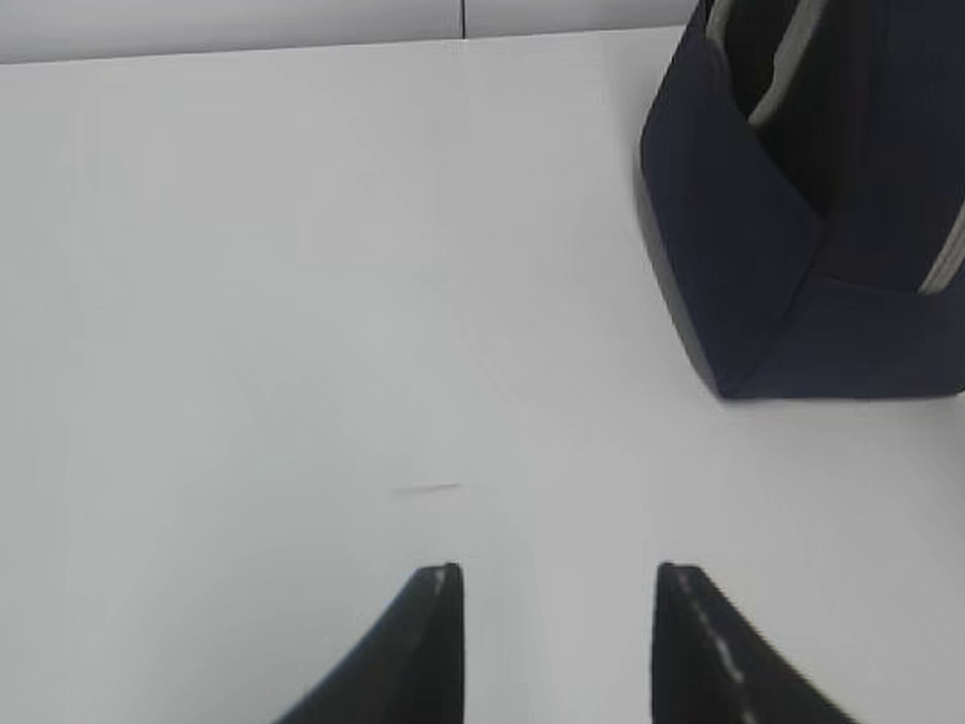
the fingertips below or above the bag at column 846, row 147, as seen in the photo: below
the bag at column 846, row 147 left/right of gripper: right
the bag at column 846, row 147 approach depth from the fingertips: 10.8 in
